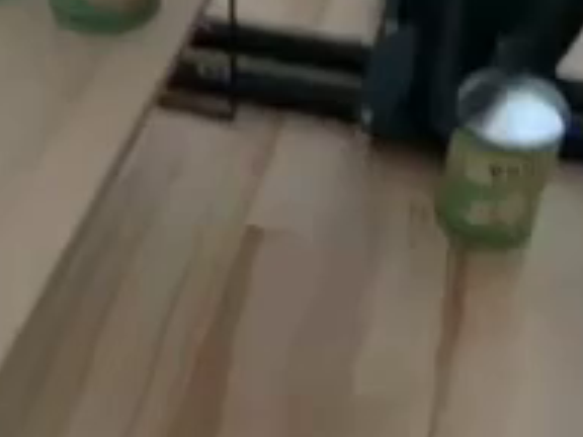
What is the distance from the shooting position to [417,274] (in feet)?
2.12

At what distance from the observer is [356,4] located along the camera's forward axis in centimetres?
82.8

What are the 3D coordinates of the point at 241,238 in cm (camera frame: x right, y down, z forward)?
(-3.5, 1.3, 66.0)

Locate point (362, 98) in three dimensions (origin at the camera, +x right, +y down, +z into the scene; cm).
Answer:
(5.2, -9.0, 73.6)

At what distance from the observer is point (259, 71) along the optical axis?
75.8cm

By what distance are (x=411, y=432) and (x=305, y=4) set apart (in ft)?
1.31

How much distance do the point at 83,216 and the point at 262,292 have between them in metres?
0.19

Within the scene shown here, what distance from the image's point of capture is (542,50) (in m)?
0.46

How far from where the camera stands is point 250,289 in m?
0.63

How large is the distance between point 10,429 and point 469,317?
0.28 metres

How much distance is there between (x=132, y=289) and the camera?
62.7 centimetres

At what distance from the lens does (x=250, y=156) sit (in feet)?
2.34

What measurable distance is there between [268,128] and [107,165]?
25.4cm

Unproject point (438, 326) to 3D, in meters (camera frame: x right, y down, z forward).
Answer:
(0.089, 0.066, 0.618)

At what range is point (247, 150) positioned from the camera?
2.352 ft

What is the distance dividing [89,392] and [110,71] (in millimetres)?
189

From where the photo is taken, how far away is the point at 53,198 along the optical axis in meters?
0.48
